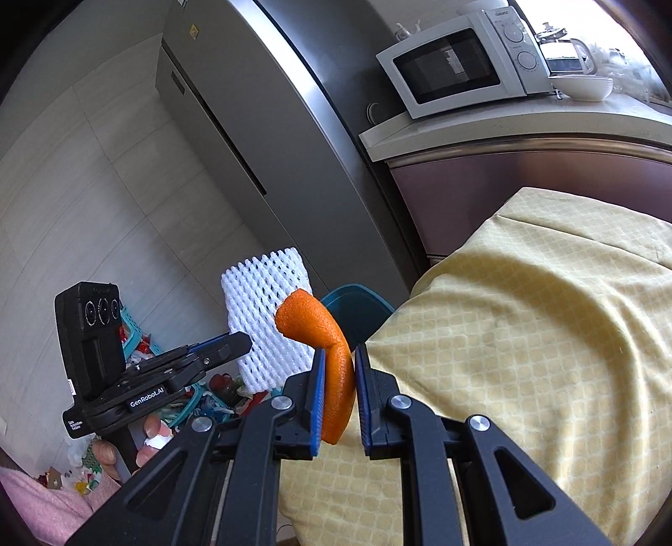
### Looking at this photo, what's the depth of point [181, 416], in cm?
The depth of point [181, 416] is 102.5 centimetres.

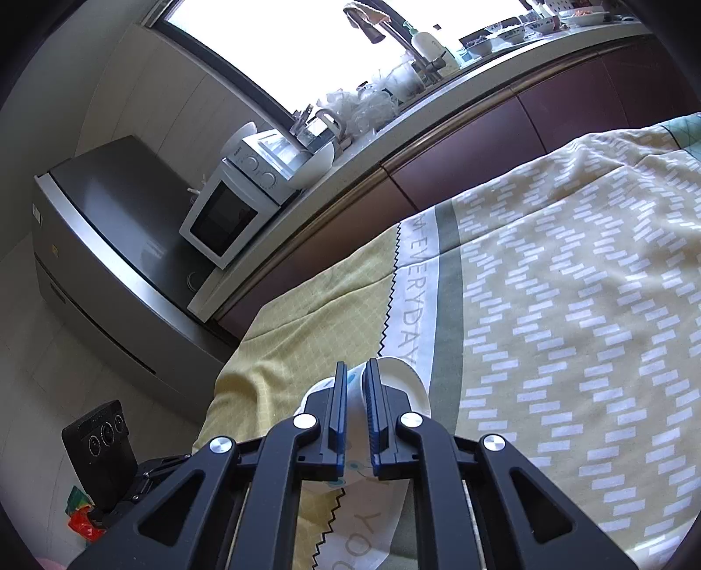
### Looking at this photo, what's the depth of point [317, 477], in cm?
The depth of point [317, 477] is 6.7 centimetres.

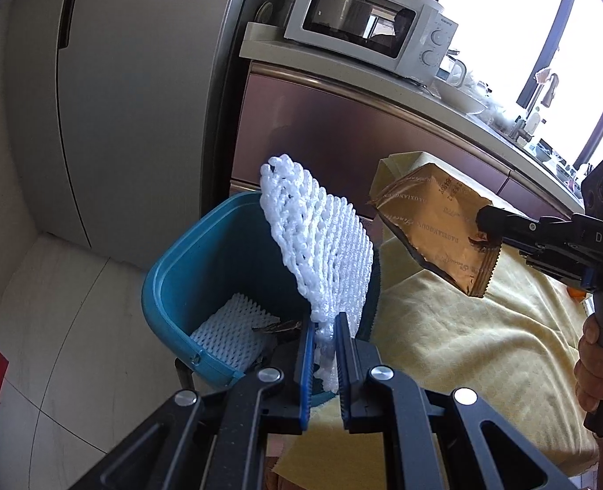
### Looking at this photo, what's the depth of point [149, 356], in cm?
The depth of point [149, 356] is 71.9 centimetres.

